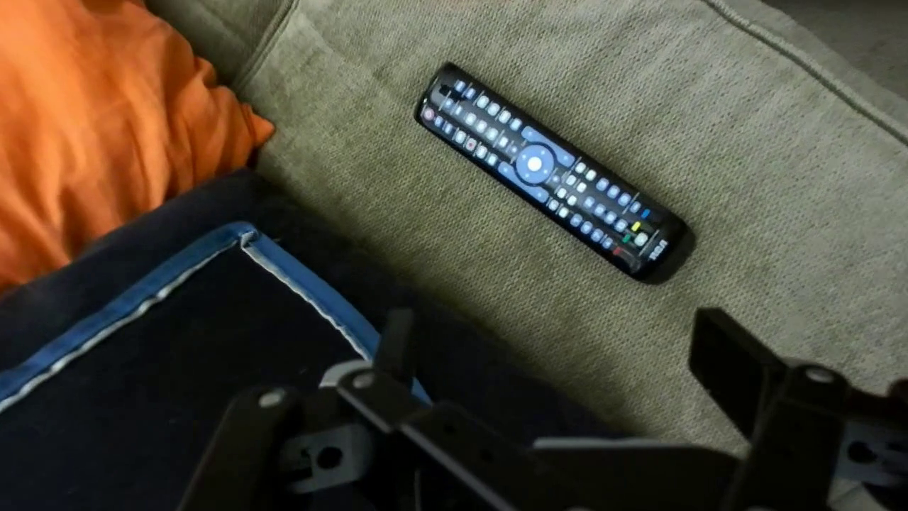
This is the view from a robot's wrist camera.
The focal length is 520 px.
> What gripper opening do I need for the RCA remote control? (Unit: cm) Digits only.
4.0
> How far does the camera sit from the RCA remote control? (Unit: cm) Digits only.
33.0
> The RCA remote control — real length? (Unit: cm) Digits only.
19.1
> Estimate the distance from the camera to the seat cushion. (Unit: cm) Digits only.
32.0
